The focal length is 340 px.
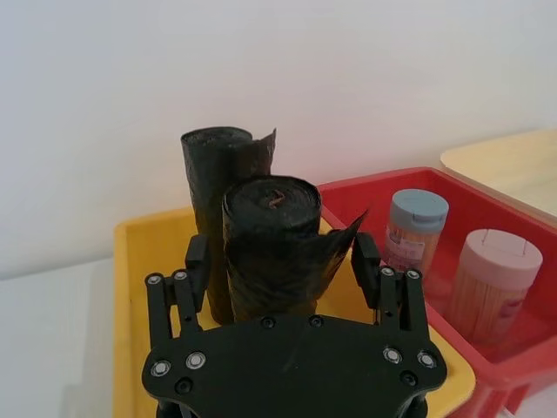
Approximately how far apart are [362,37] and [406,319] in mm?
346

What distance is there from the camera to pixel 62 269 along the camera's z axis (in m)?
0.370

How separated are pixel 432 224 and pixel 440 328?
0.392 feet

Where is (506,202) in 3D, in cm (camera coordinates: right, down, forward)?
(22.7, -1.0, 33.9)

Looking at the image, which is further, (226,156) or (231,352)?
(226,156)

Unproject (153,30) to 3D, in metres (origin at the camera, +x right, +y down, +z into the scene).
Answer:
(-0.114, -0.167, 0.310)

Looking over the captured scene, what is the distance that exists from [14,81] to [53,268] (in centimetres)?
19.7

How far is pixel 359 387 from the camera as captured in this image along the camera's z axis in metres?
0.093

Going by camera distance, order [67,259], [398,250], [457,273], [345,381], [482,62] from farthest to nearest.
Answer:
[482,62] → [67,259] → [398,250] → [457,273] → [345,381]

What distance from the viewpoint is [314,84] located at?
1.272ft

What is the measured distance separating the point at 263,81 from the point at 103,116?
164 millimetres

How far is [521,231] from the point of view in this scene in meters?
0.319

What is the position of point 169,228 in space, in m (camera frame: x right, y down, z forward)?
(-0.106, 0.015, 0.332)

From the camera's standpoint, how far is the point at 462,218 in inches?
14.90

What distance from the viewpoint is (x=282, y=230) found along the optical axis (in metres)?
0.133

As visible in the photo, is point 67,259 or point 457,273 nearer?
point 457,273

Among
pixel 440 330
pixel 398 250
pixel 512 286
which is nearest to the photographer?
pixel 440 330

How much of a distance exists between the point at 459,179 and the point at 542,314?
0.156 m

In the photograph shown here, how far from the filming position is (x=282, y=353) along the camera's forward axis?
10.2 centimetres

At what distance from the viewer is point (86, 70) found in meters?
0.306

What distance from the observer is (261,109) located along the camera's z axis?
1.243 feet

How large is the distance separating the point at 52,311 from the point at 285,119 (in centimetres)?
30.5

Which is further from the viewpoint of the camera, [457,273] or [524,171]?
[524,171]
